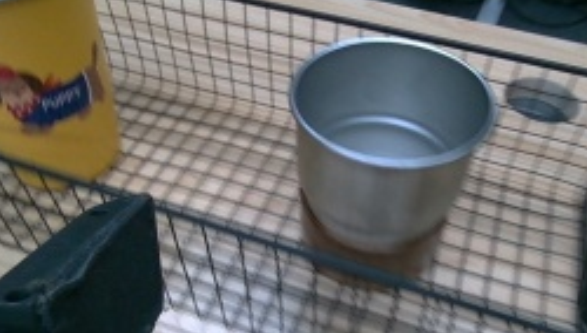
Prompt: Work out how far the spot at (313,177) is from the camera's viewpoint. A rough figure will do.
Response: 19 centimetres

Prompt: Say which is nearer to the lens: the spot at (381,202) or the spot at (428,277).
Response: the spot at (381,202)

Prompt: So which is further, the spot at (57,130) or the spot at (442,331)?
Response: the spot at (57,130)

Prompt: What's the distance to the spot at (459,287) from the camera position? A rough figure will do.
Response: 23 centimetres

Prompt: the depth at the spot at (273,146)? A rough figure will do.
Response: 30 centimetres

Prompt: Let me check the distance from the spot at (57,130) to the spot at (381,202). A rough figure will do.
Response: 16 centimetres

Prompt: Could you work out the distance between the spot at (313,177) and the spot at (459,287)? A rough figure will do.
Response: 9 centimetres

